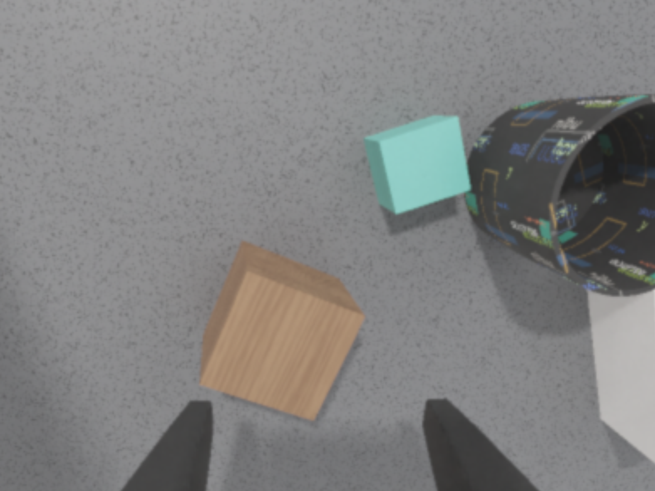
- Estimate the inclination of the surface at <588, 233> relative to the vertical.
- 2 degrees
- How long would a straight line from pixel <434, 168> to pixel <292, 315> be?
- 9 cm
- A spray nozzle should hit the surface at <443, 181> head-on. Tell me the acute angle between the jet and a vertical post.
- 0 degrees
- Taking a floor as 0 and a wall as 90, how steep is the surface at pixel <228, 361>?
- 0 degrees
